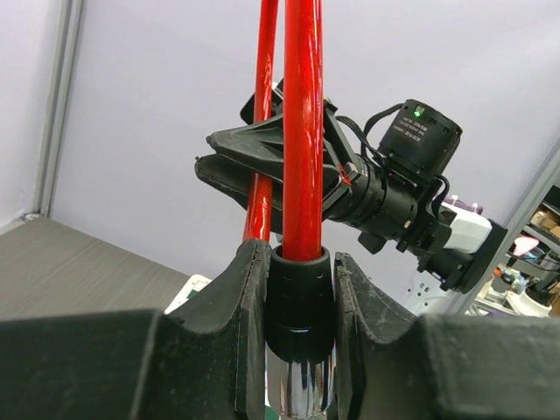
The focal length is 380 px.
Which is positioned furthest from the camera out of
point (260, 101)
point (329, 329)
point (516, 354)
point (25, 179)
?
point (25, 179)

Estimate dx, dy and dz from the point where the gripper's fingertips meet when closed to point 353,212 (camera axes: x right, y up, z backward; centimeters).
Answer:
(4.9, 1.7, -15.1)

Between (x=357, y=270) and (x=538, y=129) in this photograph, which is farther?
(x=538, y=129)

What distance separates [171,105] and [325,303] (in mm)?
801

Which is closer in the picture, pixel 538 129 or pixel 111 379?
pixel 111 379

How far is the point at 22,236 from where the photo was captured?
854 mm

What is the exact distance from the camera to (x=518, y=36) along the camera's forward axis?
2.247ft

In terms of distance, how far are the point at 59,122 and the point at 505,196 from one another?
1.00m

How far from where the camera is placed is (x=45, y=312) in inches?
27.53

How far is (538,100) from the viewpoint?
0.71 metres

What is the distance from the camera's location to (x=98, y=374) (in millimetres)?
32

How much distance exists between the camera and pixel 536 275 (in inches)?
37.37

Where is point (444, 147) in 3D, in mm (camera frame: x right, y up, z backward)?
(140, 54, -312)

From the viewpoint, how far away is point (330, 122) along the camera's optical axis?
28.2 cm

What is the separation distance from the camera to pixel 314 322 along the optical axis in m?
0.12

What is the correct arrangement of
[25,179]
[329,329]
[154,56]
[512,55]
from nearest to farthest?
[329,329], [512,55], [154,56], [25,179]

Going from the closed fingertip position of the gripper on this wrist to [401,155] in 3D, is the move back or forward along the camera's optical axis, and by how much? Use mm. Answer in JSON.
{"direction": "forward", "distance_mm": 167}

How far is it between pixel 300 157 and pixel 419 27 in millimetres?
727

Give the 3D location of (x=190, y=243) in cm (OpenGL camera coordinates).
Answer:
(-21.7, -8.2, -94.7)

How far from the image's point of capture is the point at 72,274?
0.80 m

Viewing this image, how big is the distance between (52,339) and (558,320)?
0.05 m

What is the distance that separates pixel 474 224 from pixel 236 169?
388mm

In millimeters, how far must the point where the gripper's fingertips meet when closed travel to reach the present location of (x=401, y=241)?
238

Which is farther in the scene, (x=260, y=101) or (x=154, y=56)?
(x=154, y=56)

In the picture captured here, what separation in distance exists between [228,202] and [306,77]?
78.8 cm

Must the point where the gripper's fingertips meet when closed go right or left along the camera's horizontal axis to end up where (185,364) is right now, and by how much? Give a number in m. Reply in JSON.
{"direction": "left", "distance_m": 0.021}

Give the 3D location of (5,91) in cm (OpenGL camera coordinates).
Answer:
(-50.2, 21.8, -73.6)
